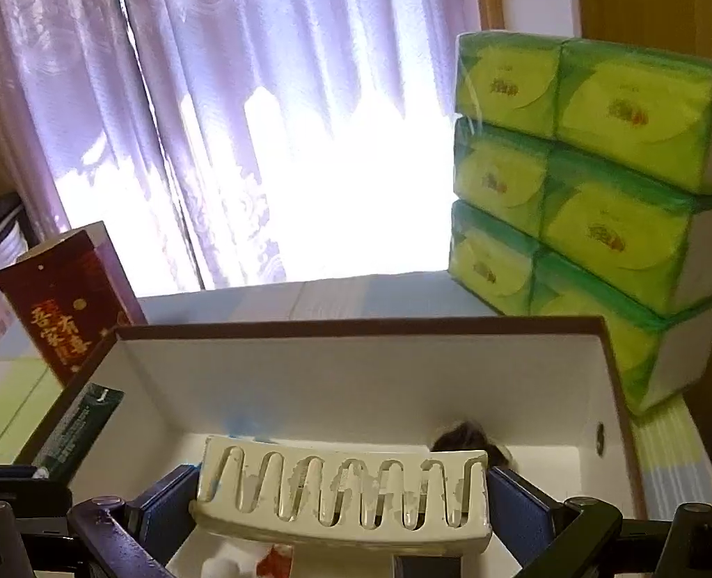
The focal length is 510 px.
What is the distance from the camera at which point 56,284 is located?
1.336 ft

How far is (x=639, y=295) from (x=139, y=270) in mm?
1512

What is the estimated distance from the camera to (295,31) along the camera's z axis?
3.888 feet

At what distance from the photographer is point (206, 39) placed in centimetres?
120.6

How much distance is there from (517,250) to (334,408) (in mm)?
205

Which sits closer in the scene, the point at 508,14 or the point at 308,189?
the point at 508,14

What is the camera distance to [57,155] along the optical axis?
1355 millimetres

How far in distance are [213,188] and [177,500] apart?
137.6 cm

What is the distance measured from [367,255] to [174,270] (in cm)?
59.4

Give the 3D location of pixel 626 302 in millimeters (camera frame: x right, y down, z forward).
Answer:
(188, 5, 328)

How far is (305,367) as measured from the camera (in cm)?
34.2

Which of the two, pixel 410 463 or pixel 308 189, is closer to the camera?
pixel 410 463

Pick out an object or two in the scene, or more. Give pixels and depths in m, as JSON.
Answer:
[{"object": "cream slotted soap dish", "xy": [345, 494], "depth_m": 0.116}]

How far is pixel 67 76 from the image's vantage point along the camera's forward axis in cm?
122.6

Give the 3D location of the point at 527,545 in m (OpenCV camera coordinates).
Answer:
(0.037, 0.054, 0.097)

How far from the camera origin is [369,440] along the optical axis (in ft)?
1.226

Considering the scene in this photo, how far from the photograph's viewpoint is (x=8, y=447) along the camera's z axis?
43.0cm

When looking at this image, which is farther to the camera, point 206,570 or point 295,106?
point 295,106
